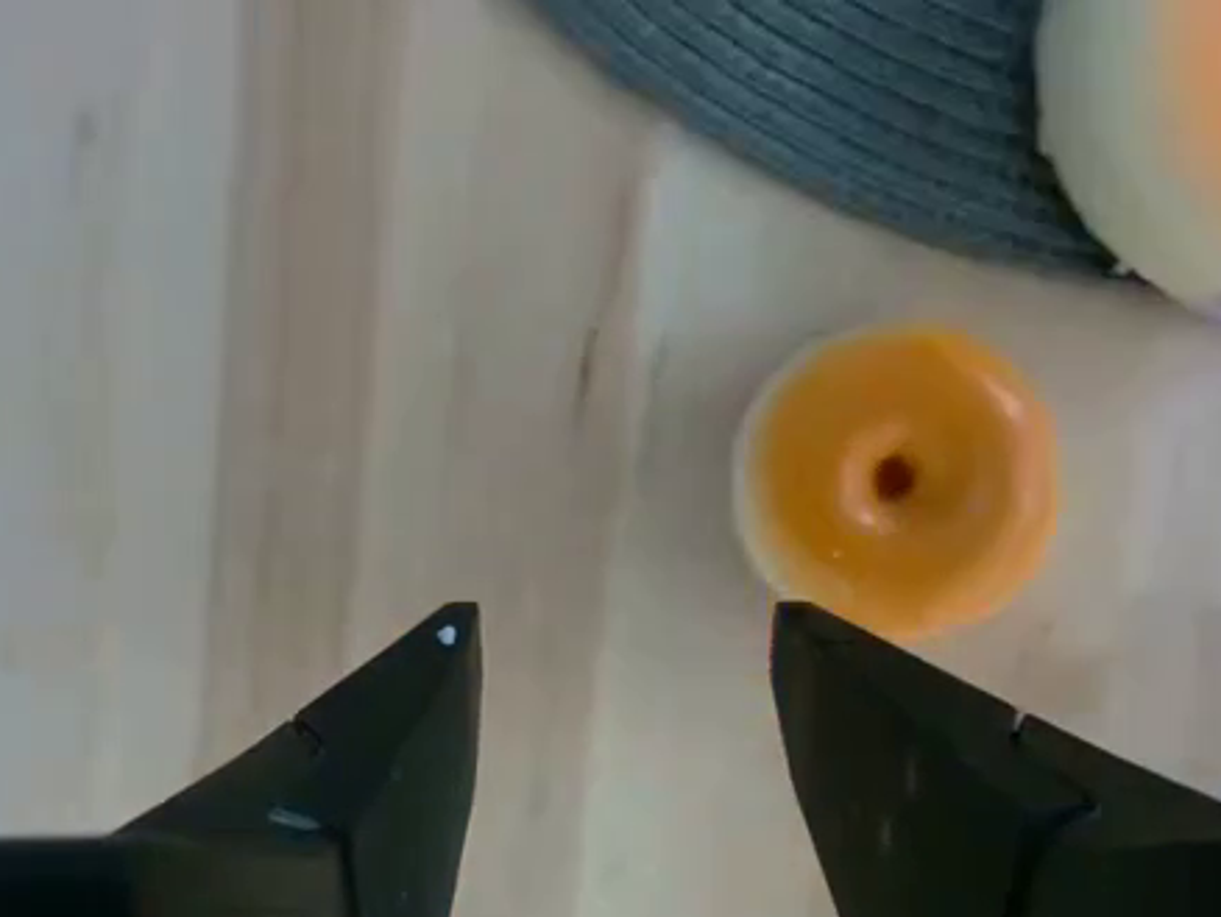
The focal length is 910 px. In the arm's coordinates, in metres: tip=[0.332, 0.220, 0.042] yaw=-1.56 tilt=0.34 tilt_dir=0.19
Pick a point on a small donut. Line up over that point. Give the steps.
Small donut: pixel (896, 433)
Going straight down, the gripper lands at: (640, 597)
Error right in the picture ≈ 0.040 m
Error up in the picture ≈ 0.028 m
Picture right, in the arm's axes = (cos(yaw), sin(yaw)) = (cos(-1.56), sin(-1.56)) = (0.011, -1.000)
Picture up, in the arm's axes = (-sin(yaw), cos(yaw)) = (1.000, 0.011)
Move = error right × picture right + error up × picture up = 0.040 × (0.011, -1.000) + 0.028 × (1.000, 0.011) = (0.028, -0.040) m
Target = tip + move = (0.332, 0.220) + (0.028, -0.040) = (0.360, 0.180) m
Distance to move = √(0.028² + (-0.040)²) = 0.049 m
Lined up to begin with (within 0.02 m)? 0.049 ≥ 0.02, so no
